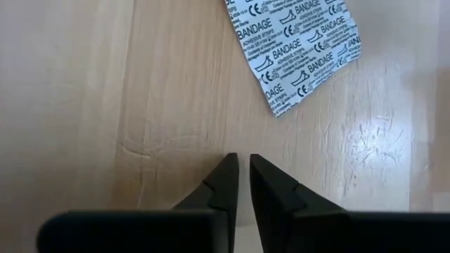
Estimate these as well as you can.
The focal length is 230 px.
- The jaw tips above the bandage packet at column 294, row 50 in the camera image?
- no
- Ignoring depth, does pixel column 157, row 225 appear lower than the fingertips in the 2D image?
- yes
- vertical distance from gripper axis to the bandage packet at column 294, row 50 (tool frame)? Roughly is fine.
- up by 5 cm
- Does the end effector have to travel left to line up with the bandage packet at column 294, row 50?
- no
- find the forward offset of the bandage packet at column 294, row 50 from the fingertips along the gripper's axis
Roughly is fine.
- 4 cm
